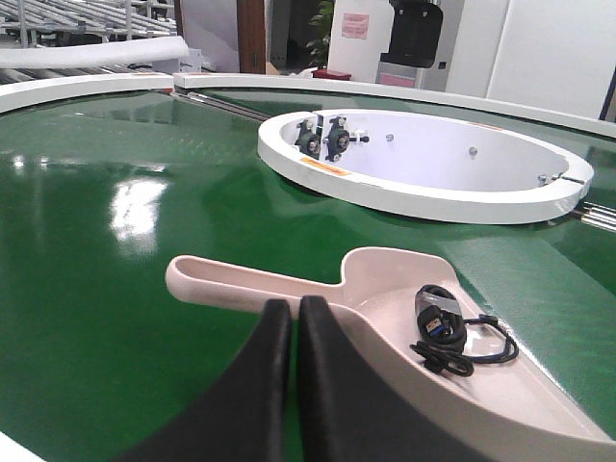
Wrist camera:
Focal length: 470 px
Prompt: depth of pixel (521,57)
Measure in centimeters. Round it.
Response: 338 cm

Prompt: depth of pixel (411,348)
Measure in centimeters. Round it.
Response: 35 cm

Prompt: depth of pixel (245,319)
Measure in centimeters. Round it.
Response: 39 cm

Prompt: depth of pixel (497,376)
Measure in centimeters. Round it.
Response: 36 cm

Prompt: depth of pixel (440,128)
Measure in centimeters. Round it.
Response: 114 cm

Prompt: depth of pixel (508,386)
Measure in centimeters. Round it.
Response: 35 cm

